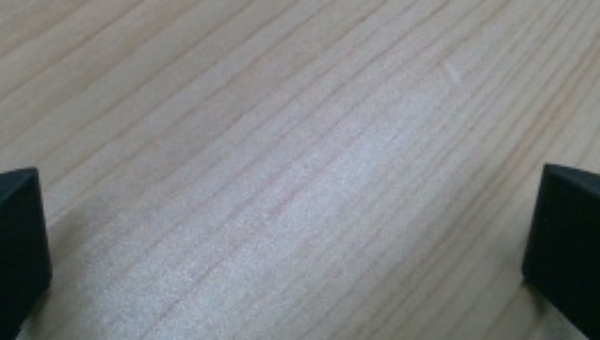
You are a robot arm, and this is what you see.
**Question:** For the point at (51,197) and the point at (503,53), which is farther from the camera?
**Answer:** That's the point at (503,53).

**Question:** Depth estimate for the point at (418,69), please.
**Answer:** It's about 12.6 cm away.

**Question:** How far would I have to move to get from the point at (585,318) to the point at (418,69) in a straight line?
**Answer:** 6.6 cm

**Question:** How far away does the point at (585,318) sit from the point where this was shot?
**Answer:** The point at (585,318) sits about 8.3 cm away.

